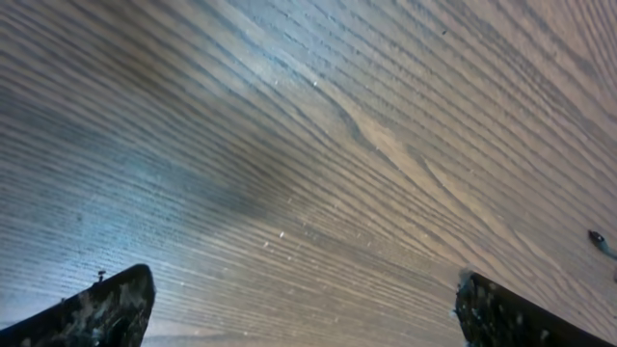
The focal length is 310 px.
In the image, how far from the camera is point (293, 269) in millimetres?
199

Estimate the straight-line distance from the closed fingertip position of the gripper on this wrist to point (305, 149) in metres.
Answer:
0.09

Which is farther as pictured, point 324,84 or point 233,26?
point 324,84

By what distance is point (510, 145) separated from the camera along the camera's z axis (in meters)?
0.22

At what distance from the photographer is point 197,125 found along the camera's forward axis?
0.469 ft

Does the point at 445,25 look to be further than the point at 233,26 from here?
Yes

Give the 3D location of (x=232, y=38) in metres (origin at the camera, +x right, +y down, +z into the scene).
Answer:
(-0.033, -0.058, 0.133)

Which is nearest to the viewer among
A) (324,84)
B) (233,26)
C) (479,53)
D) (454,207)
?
(233,26)

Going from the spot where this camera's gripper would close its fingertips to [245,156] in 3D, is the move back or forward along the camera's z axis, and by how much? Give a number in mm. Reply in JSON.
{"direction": "forward", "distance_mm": 62}

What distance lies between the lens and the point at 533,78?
0.663 ft

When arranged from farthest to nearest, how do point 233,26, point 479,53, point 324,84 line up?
point 479,53 > point 324,84 > point 233,26

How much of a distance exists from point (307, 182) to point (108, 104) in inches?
3.94

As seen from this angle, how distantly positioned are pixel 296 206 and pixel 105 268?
10.2 centimetres

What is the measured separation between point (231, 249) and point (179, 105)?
0.08m

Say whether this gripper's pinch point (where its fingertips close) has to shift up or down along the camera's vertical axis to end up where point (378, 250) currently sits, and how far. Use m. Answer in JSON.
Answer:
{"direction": "down", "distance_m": 0.019}

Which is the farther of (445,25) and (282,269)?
(282,269)

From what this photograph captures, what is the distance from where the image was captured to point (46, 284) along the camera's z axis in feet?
0.49

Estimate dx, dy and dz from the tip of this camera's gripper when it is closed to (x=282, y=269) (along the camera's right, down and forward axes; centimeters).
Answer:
(-1.6, 2.6, 10.1)

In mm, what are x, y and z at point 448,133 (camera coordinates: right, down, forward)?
(88, -26, 197)

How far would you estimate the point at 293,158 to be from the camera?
0.547ft

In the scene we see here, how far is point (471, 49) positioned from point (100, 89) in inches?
7.37

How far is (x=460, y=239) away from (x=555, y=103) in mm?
119

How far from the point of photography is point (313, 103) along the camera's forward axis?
0.517 feet

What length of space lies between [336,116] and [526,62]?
13.2 cm

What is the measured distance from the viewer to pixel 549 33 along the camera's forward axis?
19.1 cm

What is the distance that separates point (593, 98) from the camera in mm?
231

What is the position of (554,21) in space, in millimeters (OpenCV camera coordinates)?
(149, -93, 189)
